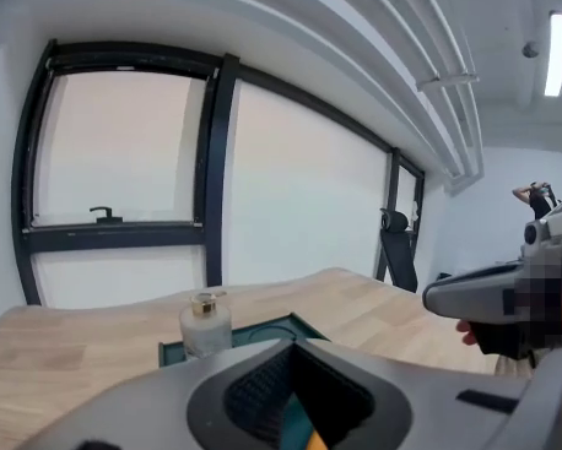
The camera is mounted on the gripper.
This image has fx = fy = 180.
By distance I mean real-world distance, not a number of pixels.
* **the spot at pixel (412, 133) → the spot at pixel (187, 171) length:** 1.63 m
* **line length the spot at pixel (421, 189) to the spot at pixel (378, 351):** 2.49 m
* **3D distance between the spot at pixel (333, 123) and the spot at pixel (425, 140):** 1.03 m
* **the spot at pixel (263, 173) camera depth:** 0.97 m
